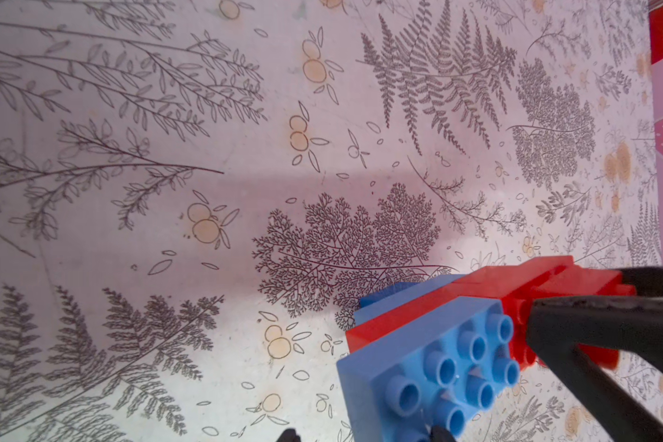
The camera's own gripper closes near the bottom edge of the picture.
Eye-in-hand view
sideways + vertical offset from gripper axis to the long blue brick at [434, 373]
It needs 0.018 m to the right and 0.023 m up.
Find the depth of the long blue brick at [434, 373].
I'd estimate 0.087 m.
